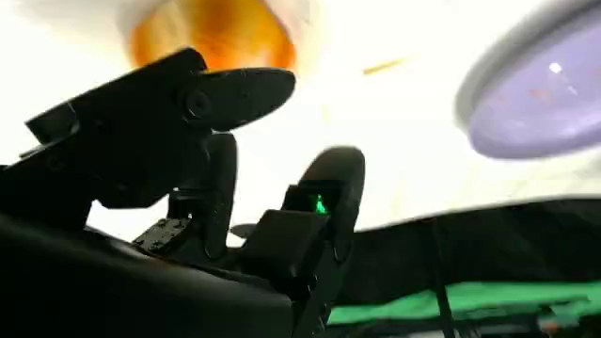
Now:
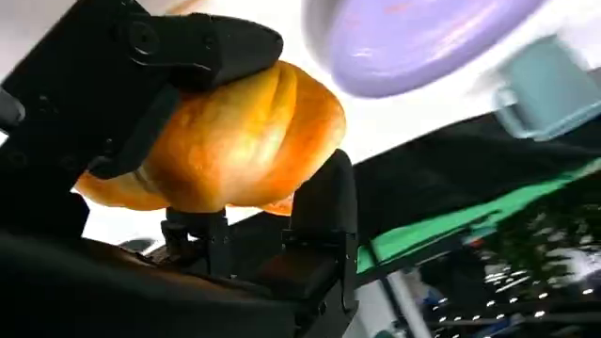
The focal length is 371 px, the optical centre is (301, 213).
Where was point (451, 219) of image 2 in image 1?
[532, 292]
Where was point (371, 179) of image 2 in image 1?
[461, 231]
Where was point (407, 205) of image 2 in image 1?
[491, 265]
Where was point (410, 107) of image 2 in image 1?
[525, 173]
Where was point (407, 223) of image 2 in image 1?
[487, 282]
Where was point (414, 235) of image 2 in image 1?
[487, 296]
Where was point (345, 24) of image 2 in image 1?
[497, 97]
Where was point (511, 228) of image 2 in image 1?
[595, 328]
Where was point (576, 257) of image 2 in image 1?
out of view
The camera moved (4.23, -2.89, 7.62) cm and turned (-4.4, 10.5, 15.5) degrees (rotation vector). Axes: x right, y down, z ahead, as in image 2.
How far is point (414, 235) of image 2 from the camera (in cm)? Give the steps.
In image 1: (487, 296)
Lens distortion: small
With the camera's turn undone = (487, 296) rotated by (4.4, -10.5, -15.5) degrees = (418, 222)
Disparity in y = 222 − 235 = -13 px
Pixels from centre = 222 − 213 = 9 px
Depth = (focal length × move down − pixels from centre × move ahead) / disparity = (371 × (-2.89) − 9 × 7.62) / (-13) = (-1072.19 − 68.58) / (-13) = -1140.77 / (-13) = 87.8 cm
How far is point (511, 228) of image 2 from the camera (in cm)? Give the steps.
In image 1: (595, 328)
Lens distortion: small
With the camera's turn undone = (595, 328) rotated by (4.4, -10.5, -15.5) degrees = (508, 223)
Disparity in y = 223 − 228 = -5 px, too small to triangulate
Depth by eye ≈ 370.8 cm
